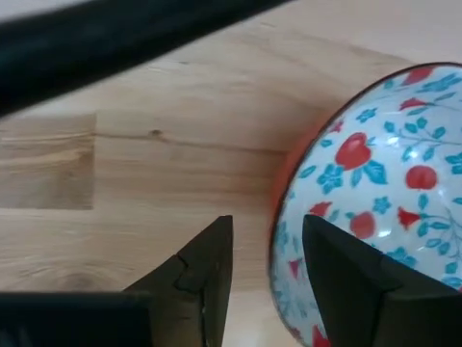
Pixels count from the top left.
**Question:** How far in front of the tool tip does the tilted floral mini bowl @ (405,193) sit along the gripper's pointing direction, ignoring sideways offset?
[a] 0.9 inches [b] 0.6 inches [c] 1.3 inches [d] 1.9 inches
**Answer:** d

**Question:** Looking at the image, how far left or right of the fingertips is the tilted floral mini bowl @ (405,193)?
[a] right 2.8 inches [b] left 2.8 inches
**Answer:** a

